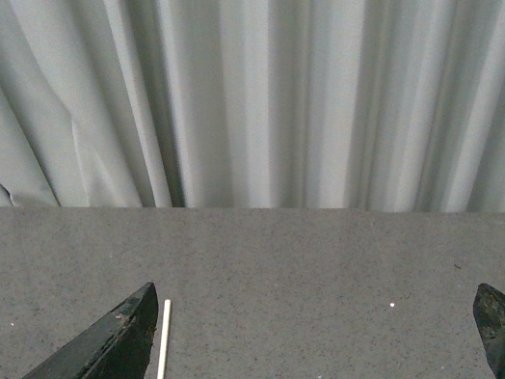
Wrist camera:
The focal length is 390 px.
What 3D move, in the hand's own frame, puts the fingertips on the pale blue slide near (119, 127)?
No pale blue slide in view, so I can't say.

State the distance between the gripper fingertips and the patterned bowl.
I don't see a patterned bowl.

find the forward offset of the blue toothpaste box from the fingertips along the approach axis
This image doesn't seem to have a blue toothpaste box in it.

